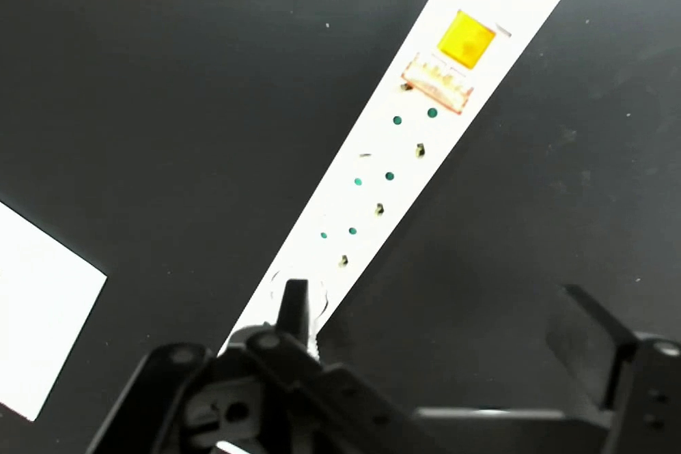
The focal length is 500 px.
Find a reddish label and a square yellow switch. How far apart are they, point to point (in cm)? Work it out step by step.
Reddish label: at (439, 82), depth ~ 25.5 cm
Square yellow switch: at (467, 39), depth ~ 24.1 cm
Offset across the image ~ 1.9 cm
Depth offset = 25.5 - 24.1 = 1.4 cm
Total distance = sqrt(offset across the image**2 + depth offset**2) = sqrt(1.9**2 + 1.4**2) = 2.4 cm
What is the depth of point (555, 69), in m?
0.27
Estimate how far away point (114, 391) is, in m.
0.46
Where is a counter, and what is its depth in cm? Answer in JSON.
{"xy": [173, 136], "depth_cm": 33.8}
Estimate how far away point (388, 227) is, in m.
0.31
